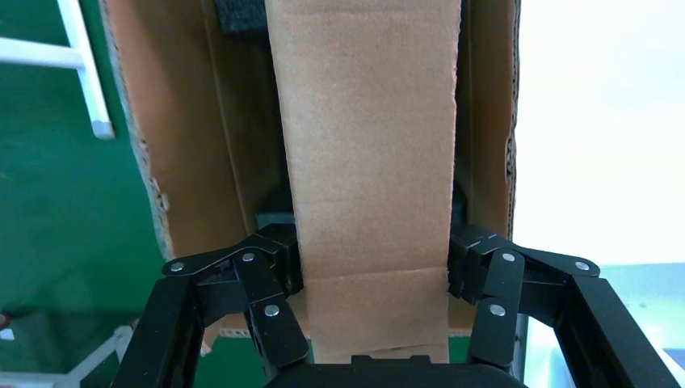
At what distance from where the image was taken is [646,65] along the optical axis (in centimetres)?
39.6

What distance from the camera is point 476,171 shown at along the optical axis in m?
0.387

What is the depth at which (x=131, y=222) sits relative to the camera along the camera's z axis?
128.6 cm

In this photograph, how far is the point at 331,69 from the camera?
0.339ft

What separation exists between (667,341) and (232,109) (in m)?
1.051

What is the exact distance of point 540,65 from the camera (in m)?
0.412

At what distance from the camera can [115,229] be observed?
4.297 feet

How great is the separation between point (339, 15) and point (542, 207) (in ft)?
1.515

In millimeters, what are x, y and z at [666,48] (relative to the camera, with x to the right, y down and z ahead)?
(358, -166, 387)

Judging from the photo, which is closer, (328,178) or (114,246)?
(328,178)

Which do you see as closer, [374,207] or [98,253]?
[374,207]

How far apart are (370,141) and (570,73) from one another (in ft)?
1.365

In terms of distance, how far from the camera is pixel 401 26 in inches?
3.93

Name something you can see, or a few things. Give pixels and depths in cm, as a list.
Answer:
- small box [367, 162]: 11.4 cm

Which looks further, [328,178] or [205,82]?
[205,82]

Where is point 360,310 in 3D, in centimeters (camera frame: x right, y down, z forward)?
(0.7, 4.3, 13.4)

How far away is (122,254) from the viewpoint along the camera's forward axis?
1.352 metres

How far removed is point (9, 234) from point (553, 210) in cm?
186.5
